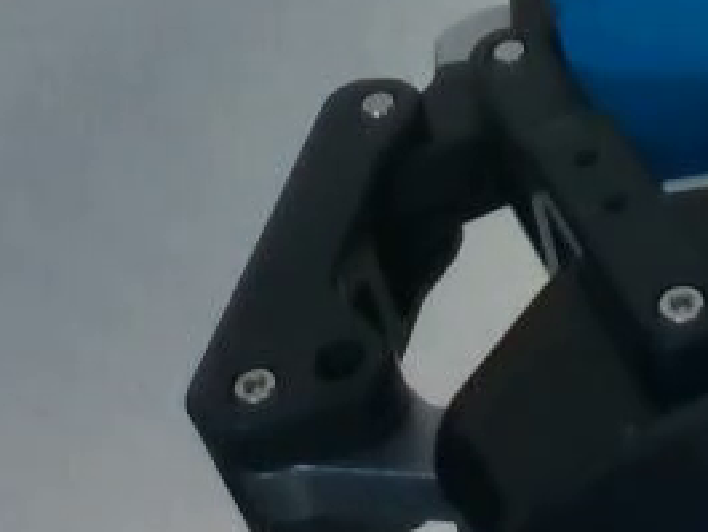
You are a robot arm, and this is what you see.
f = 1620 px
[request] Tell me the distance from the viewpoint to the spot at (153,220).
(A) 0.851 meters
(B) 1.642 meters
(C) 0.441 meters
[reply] (C)
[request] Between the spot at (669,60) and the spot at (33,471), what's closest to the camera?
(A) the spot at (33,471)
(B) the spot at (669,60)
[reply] (B)
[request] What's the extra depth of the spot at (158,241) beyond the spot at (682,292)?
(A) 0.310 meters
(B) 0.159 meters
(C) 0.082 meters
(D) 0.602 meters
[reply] (A)
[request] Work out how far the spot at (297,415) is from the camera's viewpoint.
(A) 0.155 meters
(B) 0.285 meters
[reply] (A)
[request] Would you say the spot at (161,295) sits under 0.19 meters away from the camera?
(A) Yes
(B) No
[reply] (B)
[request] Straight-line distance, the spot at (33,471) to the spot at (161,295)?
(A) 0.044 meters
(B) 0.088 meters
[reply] (B)
